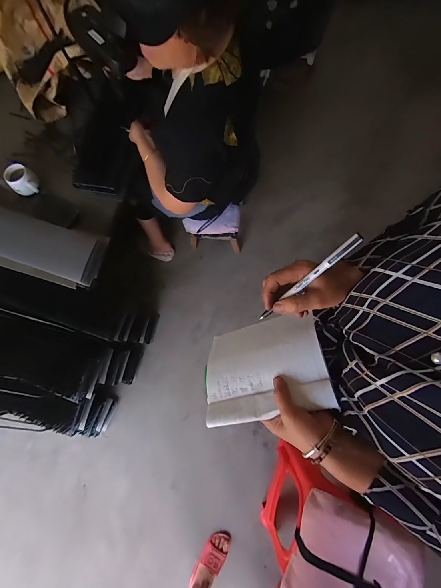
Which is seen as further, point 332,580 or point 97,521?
point 97,521

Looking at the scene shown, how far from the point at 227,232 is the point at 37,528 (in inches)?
67.36

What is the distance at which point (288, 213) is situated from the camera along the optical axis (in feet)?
4.94

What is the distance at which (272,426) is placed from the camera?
39.2 cm

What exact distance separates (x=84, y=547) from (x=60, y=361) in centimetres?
100.3

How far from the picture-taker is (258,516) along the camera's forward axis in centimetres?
123.3

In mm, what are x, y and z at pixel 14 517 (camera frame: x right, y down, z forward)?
(-1017, 1104, 1352)

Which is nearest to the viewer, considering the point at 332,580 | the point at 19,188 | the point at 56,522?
the point at 332,580

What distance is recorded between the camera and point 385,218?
1509 millimetres

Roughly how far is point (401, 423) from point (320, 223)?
55.40 inches

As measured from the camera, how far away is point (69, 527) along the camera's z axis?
4.480 feet

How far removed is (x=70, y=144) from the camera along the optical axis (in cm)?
100.9

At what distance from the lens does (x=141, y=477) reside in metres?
1.37

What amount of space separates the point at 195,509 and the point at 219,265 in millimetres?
1199

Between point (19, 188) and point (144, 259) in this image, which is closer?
point (19, 188)

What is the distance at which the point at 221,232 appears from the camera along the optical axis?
111.9 cm

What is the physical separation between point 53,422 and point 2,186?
86.1cm

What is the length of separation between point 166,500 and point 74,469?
490 mm

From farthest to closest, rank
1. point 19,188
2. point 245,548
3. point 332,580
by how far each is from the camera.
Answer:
1. point 245,548
2. point 19,188
3. point 332,580

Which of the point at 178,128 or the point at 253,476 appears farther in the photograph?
the point at 253,476

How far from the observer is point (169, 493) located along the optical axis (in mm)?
1340

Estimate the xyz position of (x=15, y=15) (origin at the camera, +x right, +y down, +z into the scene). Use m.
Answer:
(-0.779, -1.060, 1.040)

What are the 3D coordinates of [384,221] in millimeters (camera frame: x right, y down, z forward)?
(902, -398, 1508)
